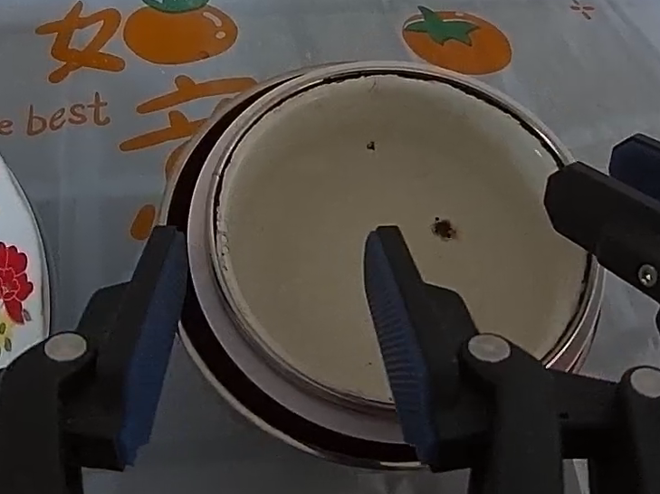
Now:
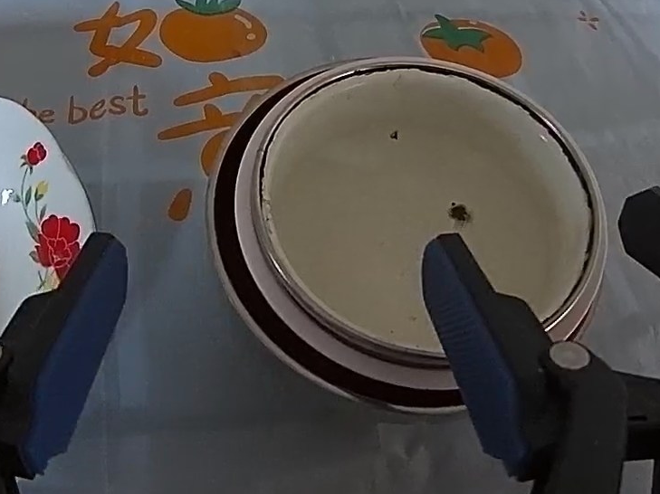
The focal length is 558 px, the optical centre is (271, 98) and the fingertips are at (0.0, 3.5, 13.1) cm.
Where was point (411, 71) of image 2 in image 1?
[387, 77]
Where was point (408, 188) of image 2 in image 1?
[386, 202]
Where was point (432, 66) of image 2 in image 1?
[410, 71]
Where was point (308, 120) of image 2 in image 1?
[273, 133]
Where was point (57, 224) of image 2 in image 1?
[5, 253]
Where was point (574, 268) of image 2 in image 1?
[566, 295]
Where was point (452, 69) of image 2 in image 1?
[433, 73]
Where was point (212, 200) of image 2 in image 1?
[166, 222]
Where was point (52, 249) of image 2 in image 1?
[0, 279]
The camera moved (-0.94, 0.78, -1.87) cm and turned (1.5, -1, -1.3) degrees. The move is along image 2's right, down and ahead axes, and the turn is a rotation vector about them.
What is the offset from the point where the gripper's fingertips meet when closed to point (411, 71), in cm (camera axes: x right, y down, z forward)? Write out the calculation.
In image 1: (387, 77)
Lens distortion: small
With the camera's turn undone = (387, 77) rotated by (-1.5, 1, 1.3) degrees = (397, 94)
Disparity in y = 94 - 71 = 23 px
Pixels from centre = 94 - 98 = -4 px
Depth = (focal length · move down - pixels from centre · move ahead) / disparity = (558 · 0.78 - (-4) · (-1.87)) / 23 = (435.24 - 7.48) / 23 = 427.76 / 23 = 18.6 cm
Right of the camera = (x - centre x) · depth / focal length = (411 - 271) · 18.6 / 558 = 4.7 cm
Down from the camera = (y - centre y) · depth / focal length = (71 - 98) · 18.6 / 558 = -0.9 cm
Offset = (right, down, depth) - fingertips = (4.7, -0.9, 18.6) - (0.0, 3.5, 13.1) = (4.7, -4.4, 5.5) cm
If I closed now, would that point be between the fingertips? no
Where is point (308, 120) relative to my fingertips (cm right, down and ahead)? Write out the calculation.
In image 1: (273, 133)
Lens distortion: small
With the camera's turn undone = (273, 133) rotated by (-1.5, 1, 1.3) degrees = (282, 148)
Disparity in y = 148 - 120 = 28 px
Pixels from centre = 148 - 98 = 50 px
Depth = (focal length · move down - pixels from centre · move ahead) / disparity = (558 · 0.78 - 50 · (-1.87)) / 28 = (435.24 - (-93.5)) / 28 = 528.74 / 28 = 18.9 cm
Right of the camera = (x - centre x) · depth / focal length = (308 - 271) · 18.9 / 558 = 1.3 cm
Down from the camera = (y - centre y) · depth / focal length = (120 - 98) · 18.9 / 558 = 0.7 cm
Offset = (right, down, depth) - fingertips = (1.3, 0.7, 18.9) - (0.0, 3.5, 13.1) = (1.3, -2.8, 5.8) cm
If I closed now, would that point be between the fingertips? no
